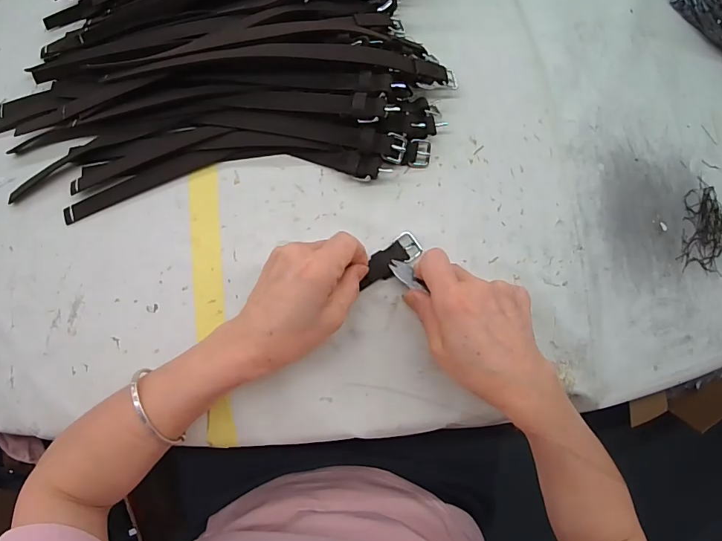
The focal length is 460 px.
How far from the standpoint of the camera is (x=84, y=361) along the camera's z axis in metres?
0.31

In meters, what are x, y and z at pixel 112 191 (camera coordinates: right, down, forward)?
(-0.207, -0.064, 0.337)

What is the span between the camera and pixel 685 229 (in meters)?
0.41

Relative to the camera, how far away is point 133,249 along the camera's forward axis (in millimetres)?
334

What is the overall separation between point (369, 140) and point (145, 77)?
19.5cm

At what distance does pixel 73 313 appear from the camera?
320 millimetres

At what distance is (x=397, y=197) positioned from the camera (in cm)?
36.3

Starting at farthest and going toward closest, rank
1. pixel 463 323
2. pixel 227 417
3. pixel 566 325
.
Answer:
pixel 566 325 > pixel 227 417 > pixel 463 323

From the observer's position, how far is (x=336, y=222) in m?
0.36

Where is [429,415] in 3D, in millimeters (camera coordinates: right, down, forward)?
(55, 113, 340)

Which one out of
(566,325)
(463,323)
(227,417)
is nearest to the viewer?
(463,323)

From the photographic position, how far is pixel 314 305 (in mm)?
283

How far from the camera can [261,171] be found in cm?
35.6

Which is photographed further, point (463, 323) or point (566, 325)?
point (566, 325)

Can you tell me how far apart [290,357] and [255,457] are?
0.26m

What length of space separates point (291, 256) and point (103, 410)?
17.5 cm

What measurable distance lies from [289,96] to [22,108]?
26.9cm

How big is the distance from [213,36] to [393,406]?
1.091 ft

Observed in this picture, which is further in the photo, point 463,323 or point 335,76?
point 335,76

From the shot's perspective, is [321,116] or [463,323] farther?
[321,116]

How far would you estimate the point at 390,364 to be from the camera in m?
0.34

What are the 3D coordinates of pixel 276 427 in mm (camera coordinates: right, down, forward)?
(-61, 119, 327)

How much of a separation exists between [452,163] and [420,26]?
0.468 feet
